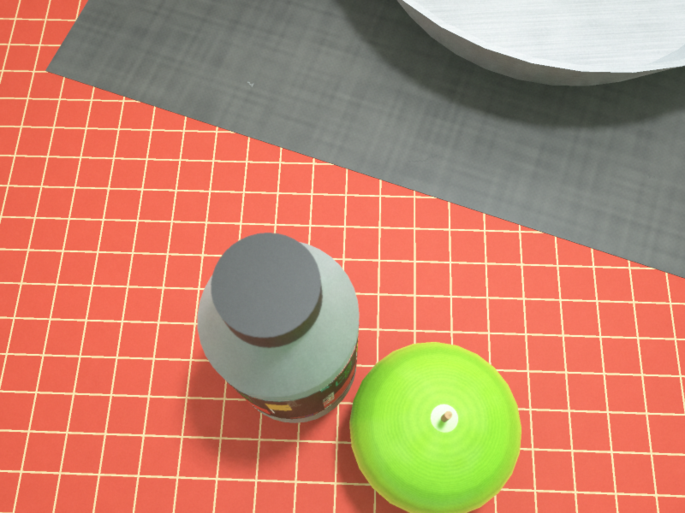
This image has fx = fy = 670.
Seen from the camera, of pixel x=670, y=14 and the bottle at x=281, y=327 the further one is pixel x=670, y=14.
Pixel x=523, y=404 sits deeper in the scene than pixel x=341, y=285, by 6.8 cm.
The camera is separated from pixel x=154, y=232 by 30.5 cm.
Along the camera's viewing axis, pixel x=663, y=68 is 28.0 cm out.
